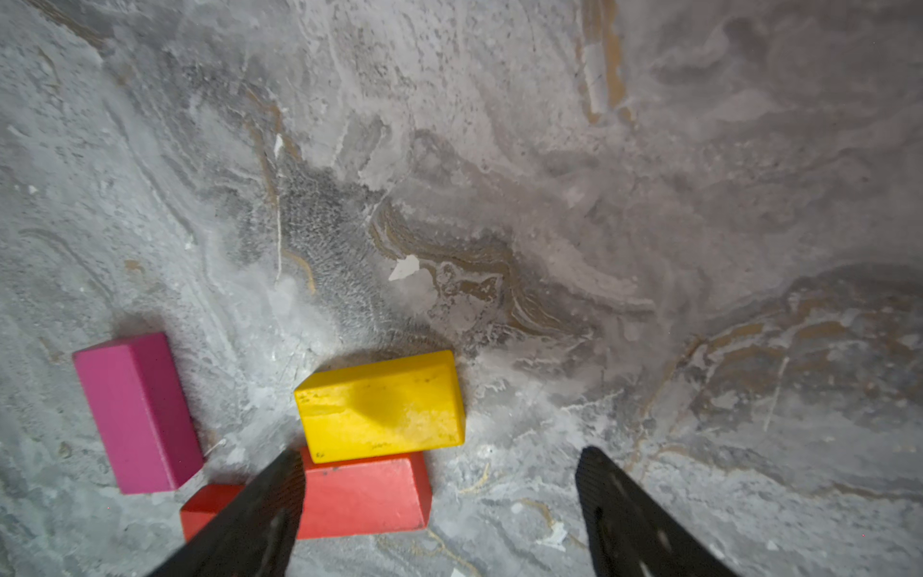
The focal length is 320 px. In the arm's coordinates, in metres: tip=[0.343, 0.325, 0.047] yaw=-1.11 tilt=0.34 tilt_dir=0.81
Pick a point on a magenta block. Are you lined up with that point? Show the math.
Magenta block: at (126, 371)
Going straight down, the gripper lands at: (451, 435)
Gap right in the picture ≈ -0.126 m
Gap up in the picture ≈ 0.014 m
Picture right, in the arm's axes = (cos(yaw), sin(yaw)) = (cos(-1.11), sin(-1.11)) = (0.445, -0.896)
Picture up, in the arm's axes = (-sin(yaw), cos(yaw)) = (0.896, 0.445)
Move = gap right × picture right + gap up × picture up = -0.126 × (0.445, -0.896) + 0.014 × (0.896, 0.445) = (-0.044, 0.119) m
New position = tip + move = (0.343, 0.325) + (-0.044, 0.119) = (0.299, 0.444) m
Distance to move = √((-0.044)² + 0.119²) = 0.127 m
Lined up (within 0.02 m)? 0.127 ≥ 0.02, so no
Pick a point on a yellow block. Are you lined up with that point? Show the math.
Yellow block: at (386, 407)
Going straight down, the gripper lands at: (451, 435)
Gap right in the picture ≈ -0.024 m
Gap up in the picture ≈ 0.008 m
Picture right, in the arm's axes = (cos(yaw), sin(yaw)) = (cos(-1.11), sin(-1.11)) = (0.445, -0.896)
Picture up, in the arm's axes = (-sin(yaw), cos(yaw)) = (0.896, 0.445)
Move = gap right × picture right + gap up × picture up = -0.024 × (0.445, -0.896) + 0.008 × (0.896, 0.445) = (-0.004, 0.025) m
New position = tip + move = (0.343, 0.325) + (-0.004, 0.025) = (0.339, 0.350) m
Distance to move = √((-0.004)² + 0.025²) = 0.025 m
Lined up (within 0.02 m)? 0.025 ≥ 0.02, so no
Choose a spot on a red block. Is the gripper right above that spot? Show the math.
Red block: at (213, 497)
Going straight down, the gripper lands at: (451, 435)
Gap right in the picture ≈ -0.104 m
Gap up in the picture ≈ -0.041 m
Picture right, in the arm's axes = (cos(yaw), sin(yaw)) = (cos(-1.11), sin(-1.11)) = (0.445, -0.896)
Picture up, in the arm's axes = (-sin(yaw), cos(yaw)) = (0.896, 0.445)
Move = gap right × picture right + gap up × picture up = -0.104 × (0.445, -0.896) + (-0.041) × (0.896, 0.445) = (-0.083, 0.075) m
New position = tip + move = (0.343, 0.325) + (-0.083, 0.075) = (0.260, 0.400) m
Distance to move = √((-0.083)² + 0.075²) = 0.112 m
Lined up (within 0.02 m)? 0.112 ≥ 0.02, so no
